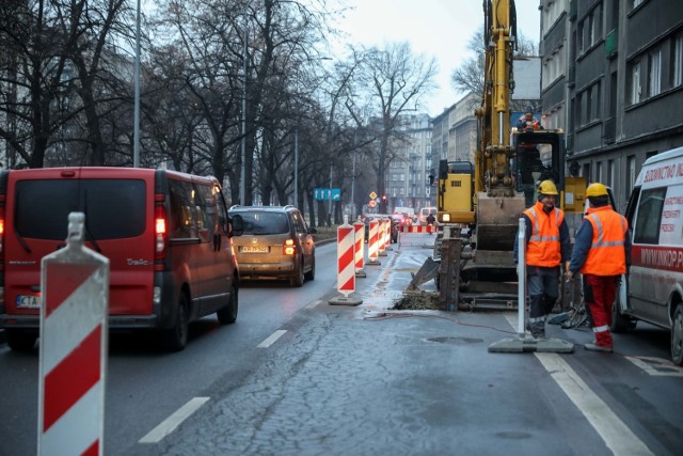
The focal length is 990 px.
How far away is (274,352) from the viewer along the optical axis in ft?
34.7

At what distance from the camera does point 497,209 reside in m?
17.8

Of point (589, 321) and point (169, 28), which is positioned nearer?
point (589, 321)

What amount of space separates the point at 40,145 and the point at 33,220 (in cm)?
1349

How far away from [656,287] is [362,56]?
44.2 meters

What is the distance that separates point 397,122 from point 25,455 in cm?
7013

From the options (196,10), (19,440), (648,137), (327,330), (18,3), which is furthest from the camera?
(196,10)

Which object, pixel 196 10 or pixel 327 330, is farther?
pixel 196 10

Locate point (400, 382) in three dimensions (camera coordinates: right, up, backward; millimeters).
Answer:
(519, -1356, -8648)

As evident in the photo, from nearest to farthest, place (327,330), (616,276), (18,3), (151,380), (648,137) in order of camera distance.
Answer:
(151,380) → (616,276) → (327,330) → (18,3) → (648,137)

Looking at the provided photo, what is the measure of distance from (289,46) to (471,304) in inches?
1015

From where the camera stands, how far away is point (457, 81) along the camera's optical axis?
253 ft

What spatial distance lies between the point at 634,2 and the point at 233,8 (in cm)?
1427

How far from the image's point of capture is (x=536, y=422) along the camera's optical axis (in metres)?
7.00

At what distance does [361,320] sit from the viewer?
13820 millimetres

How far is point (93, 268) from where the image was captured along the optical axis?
4.25 m

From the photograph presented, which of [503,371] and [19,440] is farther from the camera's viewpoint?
[503,371]

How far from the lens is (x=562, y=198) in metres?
19.2

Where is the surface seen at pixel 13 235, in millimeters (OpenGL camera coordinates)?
(-3427, -78, -10305)

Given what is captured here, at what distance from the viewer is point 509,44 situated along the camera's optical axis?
1856 cm

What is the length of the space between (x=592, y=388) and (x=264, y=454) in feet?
11.4

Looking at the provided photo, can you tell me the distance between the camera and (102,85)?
2497 centimetres

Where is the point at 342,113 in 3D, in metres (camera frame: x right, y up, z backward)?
(0.03, 6.69, -57.81)
